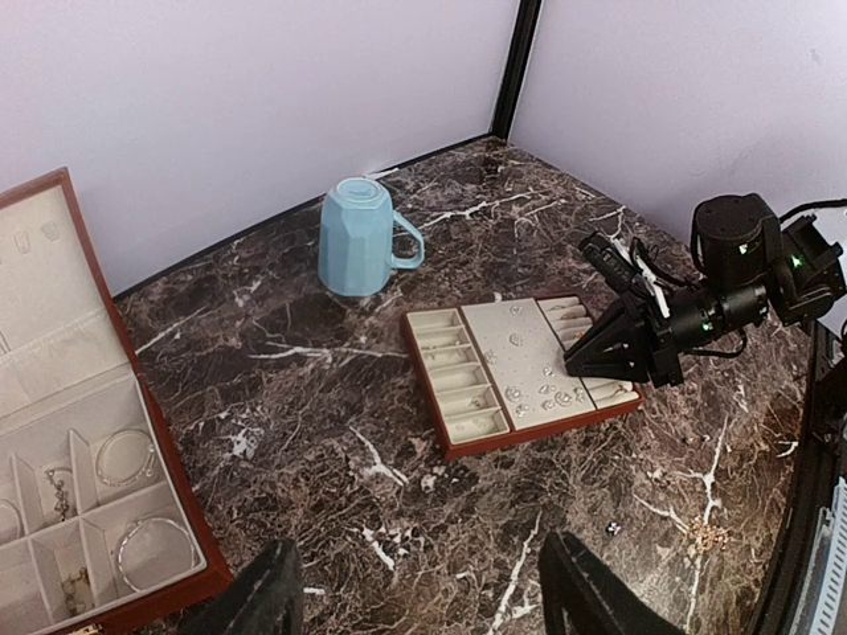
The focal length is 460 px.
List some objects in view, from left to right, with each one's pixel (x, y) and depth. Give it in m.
1. bracelet: [62, 506]; 0.281 m
2. brown jewelry box: [70, 377]; 0.296 m
3. bracelet: [134, 528]; 0.282 m
4. bracelet: [147, 468]; 0.320 m
5. light blue mug: [359, 216]; 0.425 m
6. brown jewelry box: [492, 376]; 0.412 m

